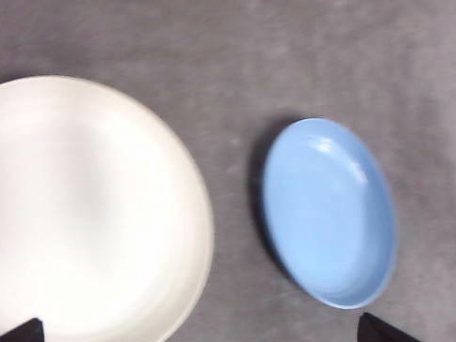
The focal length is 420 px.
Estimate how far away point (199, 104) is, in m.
0.401
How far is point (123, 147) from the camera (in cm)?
34.4
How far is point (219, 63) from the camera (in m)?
0.425
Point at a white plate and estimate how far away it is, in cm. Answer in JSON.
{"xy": [60, 220], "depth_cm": 30.7}
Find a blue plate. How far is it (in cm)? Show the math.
Pixel: (329, 215)
Endpoints: (327, 119), (327, 304)
Span in pixels = 304 - 119 = 185 px
Real span ≈ 19.8 cm
Depth = focal length × real span / span in pixels = 420 × 19.8 / 185 = 45.0 cm
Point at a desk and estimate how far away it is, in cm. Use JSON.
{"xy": [232, 55], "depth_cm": 43.8}
